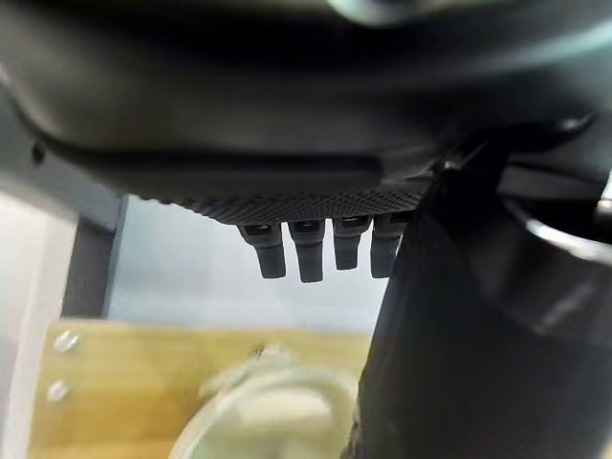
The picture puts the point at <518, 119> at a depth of 56 mm.
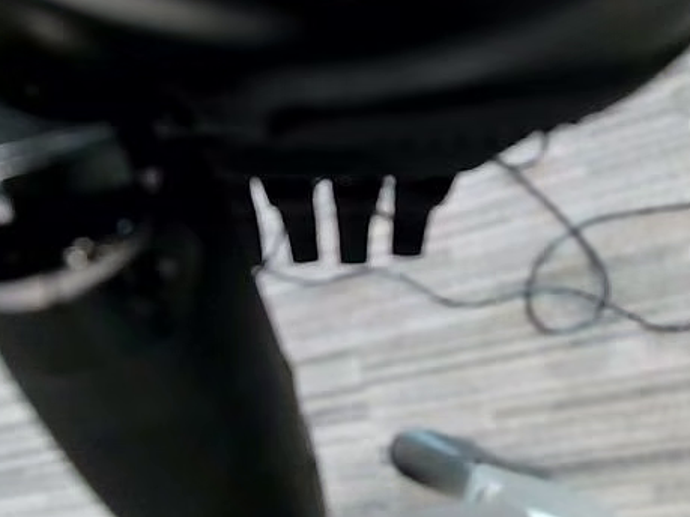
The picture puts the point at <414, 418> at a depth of 588 mm.
